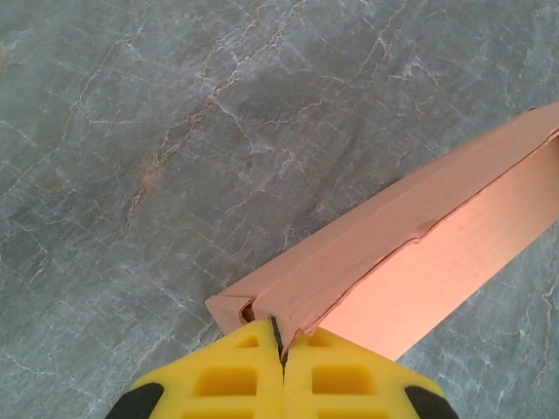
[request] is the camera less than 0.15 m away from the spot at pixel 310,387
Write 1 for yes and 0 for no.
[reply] 1
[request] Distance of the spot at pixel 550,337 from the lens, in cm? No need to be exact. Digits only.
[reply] 26
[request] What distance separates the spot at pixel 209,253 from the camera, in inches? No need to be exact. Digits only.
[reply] 8
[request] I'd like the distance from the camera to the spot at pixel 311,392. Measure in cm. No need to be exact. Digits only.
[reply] 6
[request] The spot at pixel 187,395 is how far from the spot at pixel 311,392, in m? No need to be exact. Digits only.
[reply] 0.02
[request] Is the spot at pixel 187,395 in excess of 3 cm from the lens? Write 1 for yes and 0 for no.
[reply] 1
